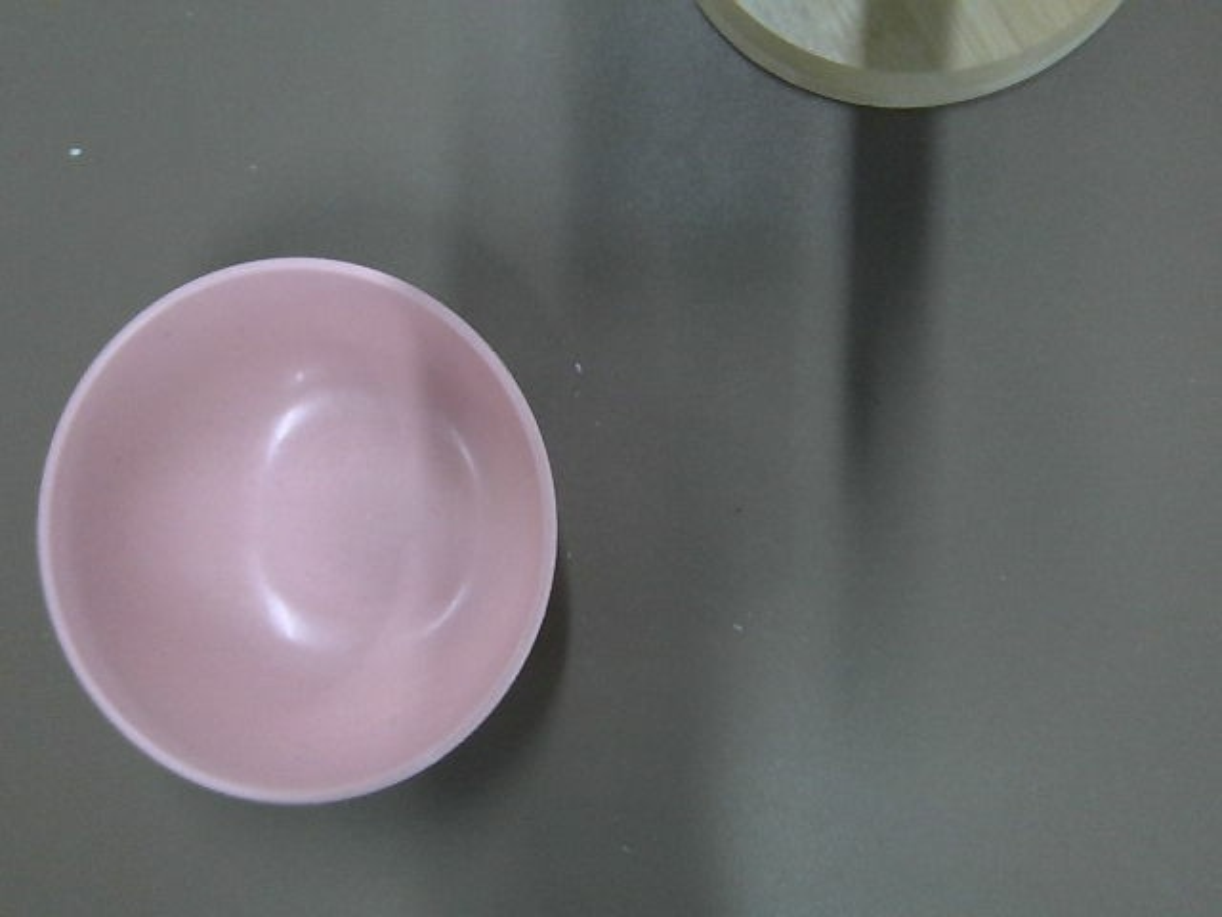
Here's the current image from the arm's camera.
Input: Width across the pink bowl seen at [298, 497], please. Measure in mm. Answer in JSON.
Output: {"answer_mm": 134}
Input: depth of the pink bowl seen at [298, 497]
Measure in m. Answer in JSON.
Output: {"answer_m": 0.273}
